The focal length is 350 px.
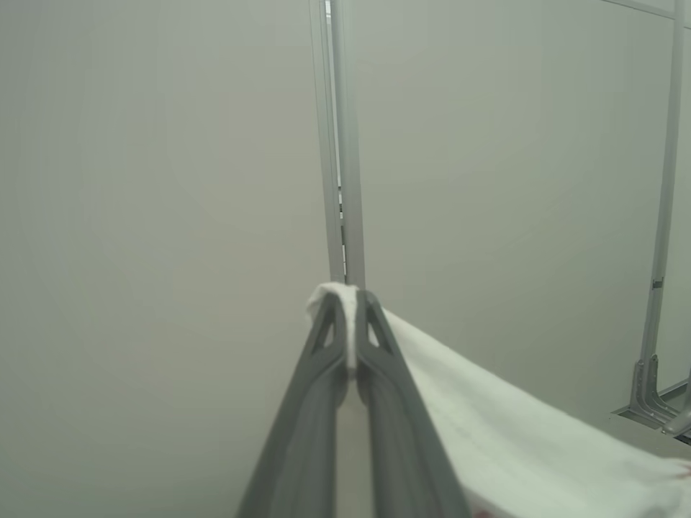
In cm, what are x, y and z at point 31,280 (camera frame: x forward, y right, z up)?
(38.5, -34.5, -2.3)

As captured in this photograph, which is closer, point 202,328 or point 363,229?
point 202,328

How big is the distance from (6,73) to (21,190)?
118 mm

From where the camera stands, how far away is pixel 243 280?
45.1 centimetres

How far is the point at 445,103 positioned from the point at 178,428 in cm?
58.7

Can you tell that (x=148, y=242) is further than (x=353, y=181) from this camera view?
No

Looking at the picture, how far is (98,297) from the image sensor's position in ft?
1.315

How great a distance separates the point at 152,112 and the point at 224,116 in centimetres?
7.5

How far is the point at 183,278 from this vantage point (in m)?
0.424

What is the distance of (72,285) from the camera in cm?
39.3

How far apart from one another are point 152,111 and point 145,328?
24.9 centimetres

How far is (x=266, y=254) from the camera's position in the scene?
0.449 meters

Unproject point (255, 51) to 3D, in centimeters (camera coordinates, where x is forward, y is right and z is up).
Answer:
(42.5, -10.5, 24.5)

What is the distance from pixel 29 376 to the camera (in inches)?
15.76

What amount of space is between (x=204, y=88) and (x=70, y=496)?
0.538 metres

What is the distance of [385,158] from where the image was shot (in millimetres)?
522

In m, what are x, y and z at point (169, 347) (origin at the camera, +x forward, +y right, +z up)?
(0.432, -0.216, -0.110)

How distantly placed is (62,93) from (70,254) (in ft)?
0.554

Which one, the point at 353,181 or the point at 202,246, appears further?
the point at 353,181

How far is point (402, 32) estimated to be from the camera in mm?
503

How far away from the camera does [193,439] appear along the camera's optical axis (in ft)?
1.527
